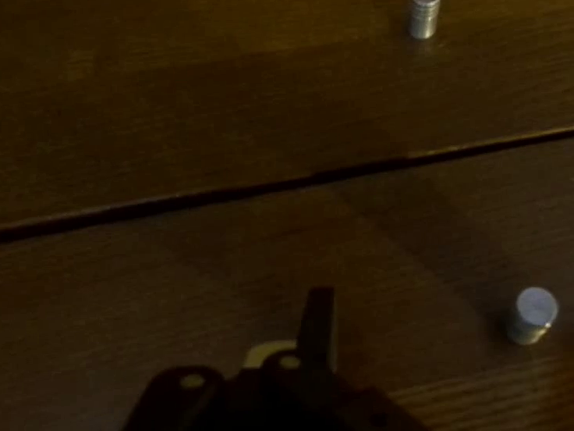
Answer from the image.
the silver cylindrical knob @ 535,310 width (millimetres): 11
